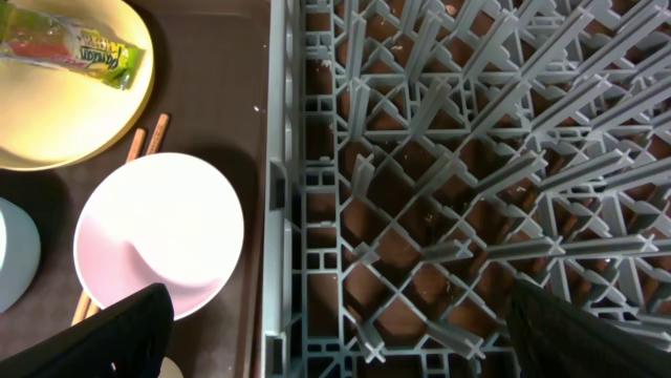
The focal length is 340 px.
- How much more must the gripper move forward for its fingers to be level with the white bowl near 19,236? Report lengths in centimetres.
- 14.6 cm.
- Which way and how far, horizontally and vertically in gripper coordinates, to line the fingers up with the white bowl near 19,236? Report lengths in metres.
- Left 0.241 m and down 0.070 m.
